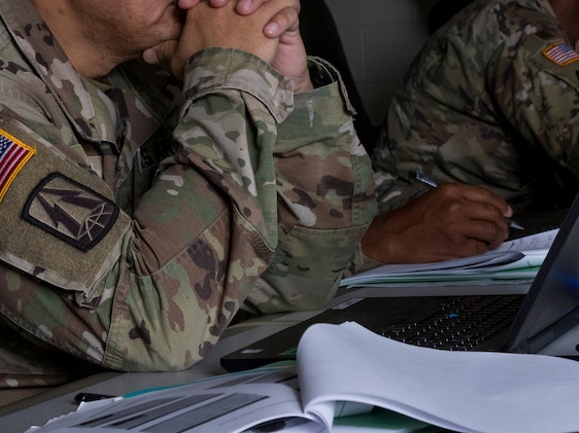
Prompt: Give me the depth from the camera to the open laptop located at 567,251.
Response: ~1.3 m

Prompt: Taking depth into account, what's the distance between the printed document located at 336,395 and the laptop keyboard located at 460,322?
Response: ~0.3 m

